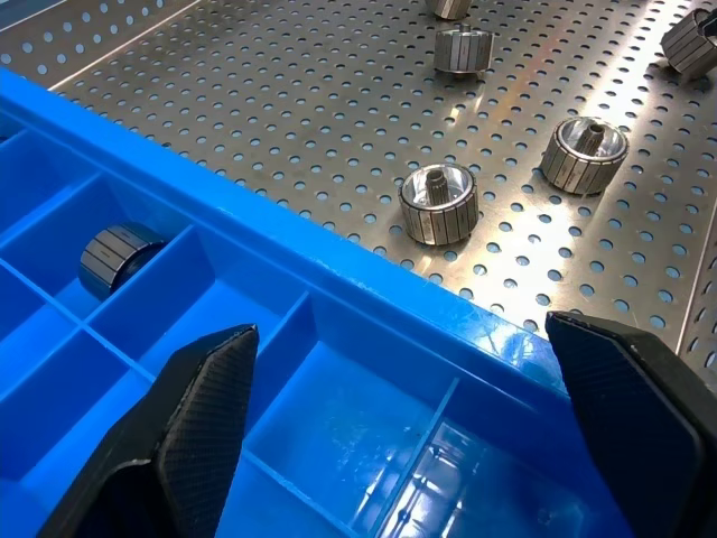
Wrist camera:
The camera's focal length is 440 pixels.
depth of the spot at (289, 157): 26.7 cm.
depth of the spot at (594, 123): 22.8 cm.
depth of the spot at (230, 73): 32.9 cm.
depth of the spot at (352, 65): 32.1 cm.
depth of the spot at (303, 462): 15.8 cm.
